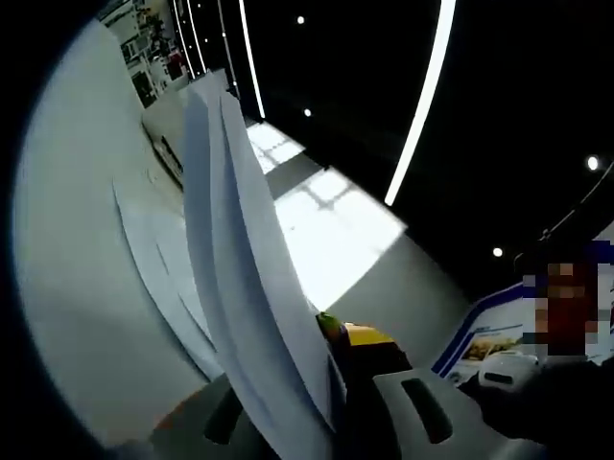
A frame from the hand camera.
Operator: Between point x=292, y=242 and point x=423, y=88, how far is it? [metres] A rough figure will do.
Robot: Roughly 2.4 meters.
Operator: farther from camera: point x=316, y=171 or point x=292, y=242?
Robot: Point x=316, y=171.
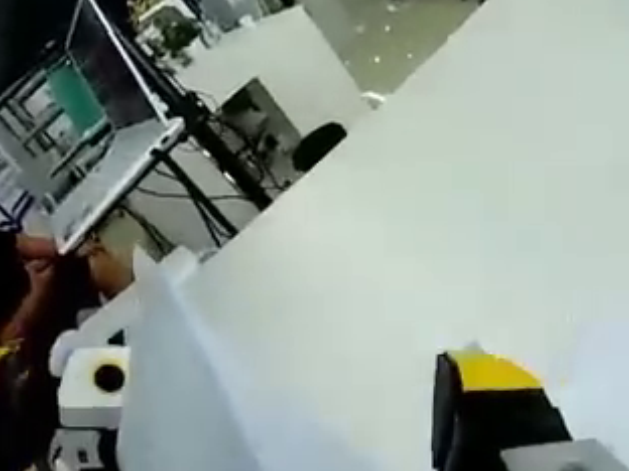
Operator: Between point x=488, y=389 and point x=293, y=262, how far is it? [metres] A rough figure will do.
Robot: Roughly 0.4 meters.
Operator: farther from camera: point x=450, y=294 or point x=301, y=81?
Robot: Point x=301, y=81.
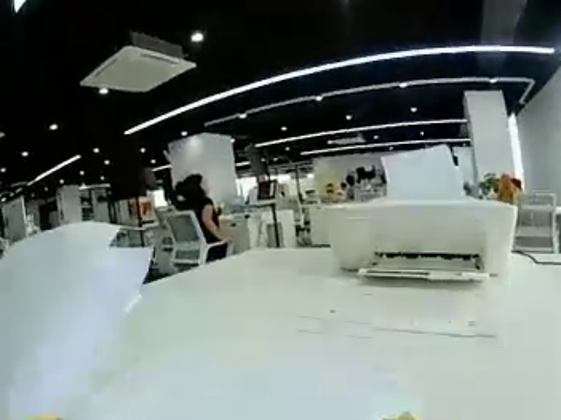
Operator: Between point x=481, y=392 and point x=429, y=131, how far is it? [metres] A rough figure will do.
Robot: Roughly 6.3 meters.
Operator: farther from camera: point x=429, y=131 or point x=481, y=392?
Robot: Point x=429, y=131.
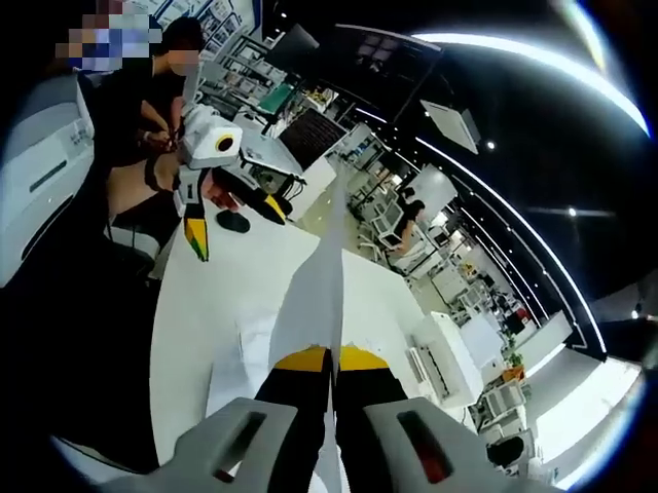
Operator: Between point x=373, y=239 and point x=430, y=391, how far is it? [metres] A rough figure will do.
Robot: Roughly 3.3 meters.
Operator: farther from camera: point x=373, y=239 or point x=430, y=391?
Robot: Point x=373, y=239.
